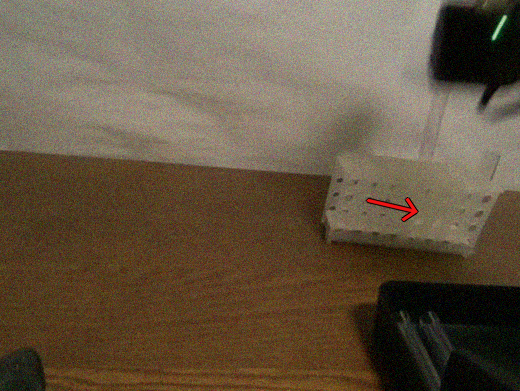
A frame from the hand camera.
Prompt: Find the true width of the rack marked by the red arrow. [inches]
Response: roughly 4.2 inches

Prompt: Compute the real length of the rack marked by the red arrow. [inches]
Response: roughly 7.8 inches

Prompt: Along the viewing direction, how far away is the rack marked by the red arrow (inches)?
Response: roughly 19.0 inches

